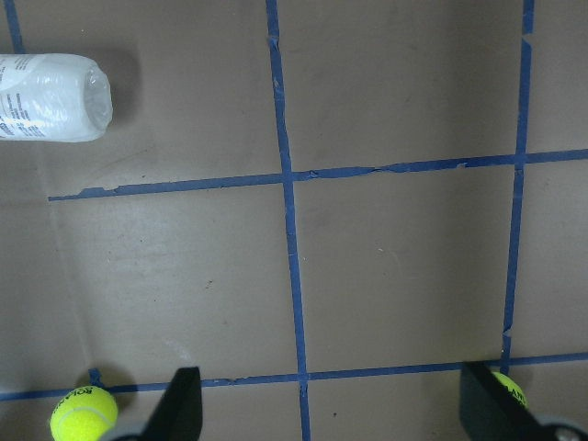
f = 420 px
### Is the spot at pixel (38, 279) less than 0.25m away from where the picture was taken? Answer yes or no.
no

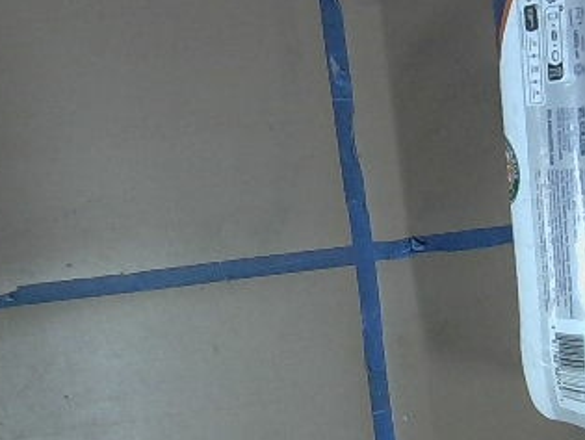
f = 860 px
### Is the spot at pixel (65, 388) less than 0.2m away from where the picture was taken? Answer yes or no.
no

